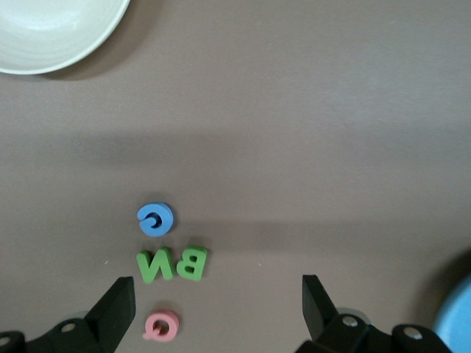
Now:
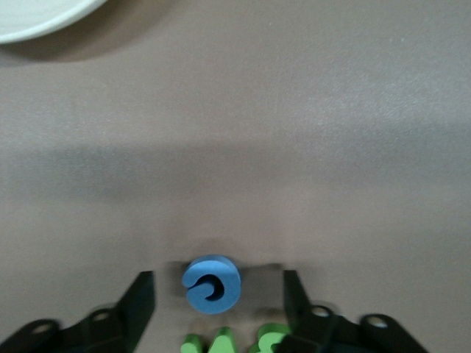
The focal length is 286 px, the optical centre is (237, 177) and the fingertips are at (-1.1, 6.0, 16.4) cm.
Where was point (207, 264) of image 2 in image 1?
[151, 206]
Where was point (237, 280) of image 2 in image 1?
[170, 216]
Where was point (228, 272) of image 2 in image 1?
[164, 211]
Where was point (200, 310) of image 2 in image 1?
[147, 234]
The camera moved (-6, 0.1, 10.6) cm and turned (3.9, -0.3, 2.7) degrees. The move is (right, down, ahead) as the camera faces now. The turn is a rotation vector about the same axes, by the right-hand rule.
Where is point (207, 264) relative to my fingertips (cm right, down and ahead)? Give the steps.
Same point in image 1: (151, 206)
Lens distortion: small
With the camera's turn undone = (151, 206) rotated by (-3.9, 0.3, -2.7) degrees = (154, 230)
Shift in x = 154 − 207 = -53 px
Pixels from centre = 154 − 237 = -83 px
Depth = (focal length × move right − pixels from centre × move ahead) ÷ shift = (286 × (-6) − (-83) × 10.6) ÷ (-53) = (-1716 − (-879.8)) ÷ (-53) = -836.2 ÷ (-53) = 15.8 cm
Right of the camera = (x − centre x) × depth ÷ focal length = (207 − 237) × 15.8 ÷ 286 = -1.7 cm
Down from the camera = (y − centre y) × depth ÷ focal length = (264 − 177) × 15.8 ÷ 286 = 4.8 cm
From the fingertips = (right, down, depth) − fingertips = (-1.7, 4.8, 15.8) − (-1.1, 6.0, 16.4) = (-0.6, -1.2, -0.6) cm
Between the fingers? maybe
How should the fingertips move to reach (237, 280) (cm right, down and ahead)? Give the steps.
Same point in image 1: (170, 216)
Lens distortion: small
With the camera's turn undone = (170, 216) rotated by (-3.9, 0.3, -2.7) degrees = (173, 239)
Shift in x = 173 − 237 = -64 px
Pixels from centre = 173 − 237 = -64 px
Depth = (focal length × move right − pixels from centre × move ahead) ÷ shift = (286 × (-6) − (-64) × 10.6) ÷ (-64) = (-1716 − (-678.4)) ÷ (-64) = -1037.6 ÷ (-64) = 16.2 cm
Right of the camera = (x − centre x) × depth ÷ focal length = (237 − 237) × 16.2 ÷ 286 = 0.0 cm
Down from the camera = (y − centre y) × depth ÷ focal length = (280 − 177) × 16.2 ÷ 286 = 5.8 cm
From the fingertips = (right, down, depth) − fingertips = (0.0, 5.8, 16.2) − (-1.1, 6.0, 16.4) = (1.1, -0.2, -0.2) cm
Between the fingers? yes
